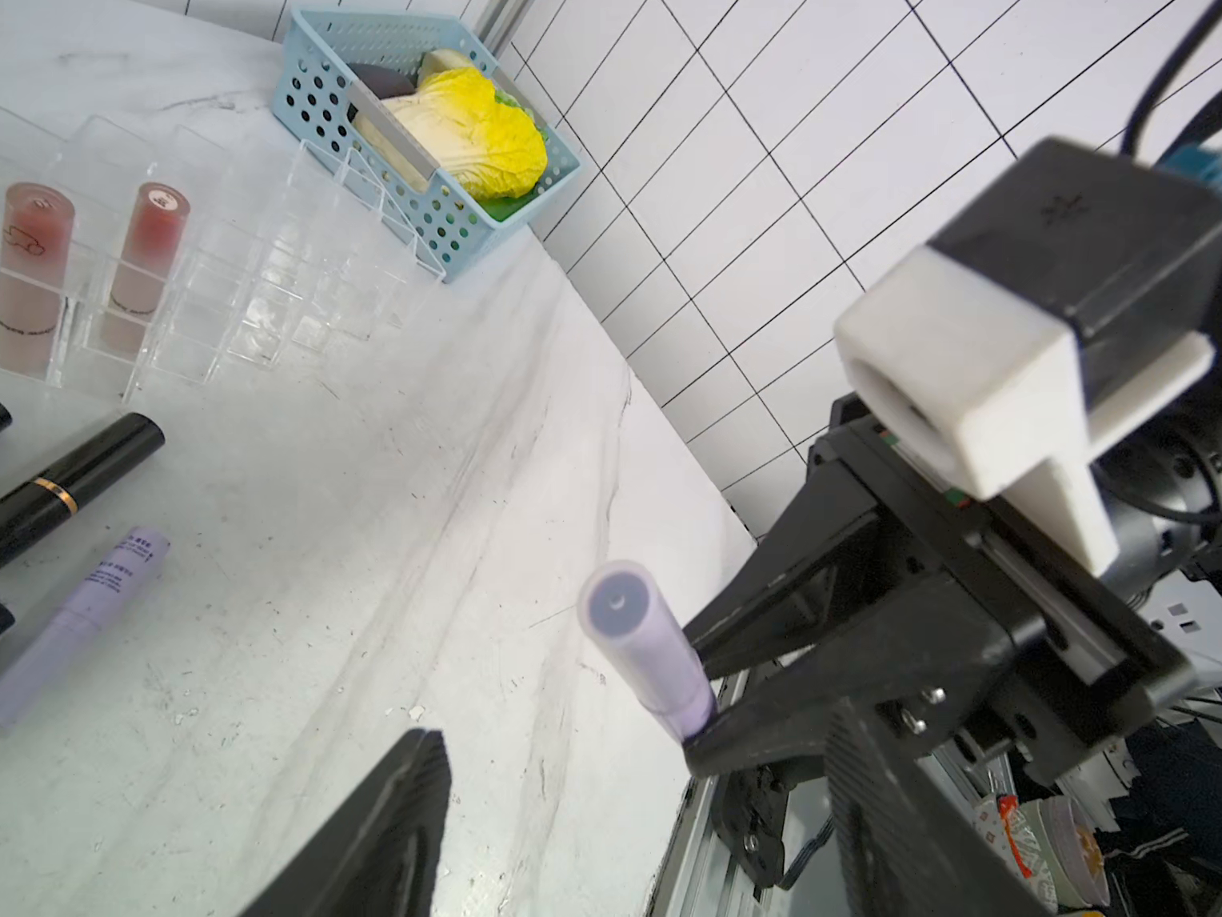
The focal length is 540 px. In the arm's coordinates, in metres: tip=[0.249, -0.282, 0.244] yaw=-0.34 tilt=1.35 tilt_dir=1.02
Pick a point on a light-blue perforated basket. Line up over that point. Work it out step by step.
Light-blue perforated basket: at (454, 218)
Where the gripper would land: (215, 908)
Gap right in the picture ≈ -0.032 m (as if seen from straight overhead; perspective puts the point's pixel right of the landing spot)
Gap up in the picture ≈ 0.421 m
Picture right, in the arm's axes = (cos(yaw), sin(yaw)) = (cos(-0.34), sin(-0.34)) = (0.943, -0.333)
Picture up, in the arm's axes = (-sin(yaw), cos(yaw)) = (0.333, 0.943)
Move = gap right × picture right + gap up × picture up = -0.032 × (0.943, -0.333) + 0.421 × (0.333, 0.943) = (0.110, 0.408) m
Goal = tip + move = (0.249, -0.282) + (0.110, 0.408) = (0.359, 0.126) m
Length of the move = √(0.110² + 0.408²) = 0.423 m
Already lined up (within 0.02 m)? 0.423 ≥ 0.02, so no
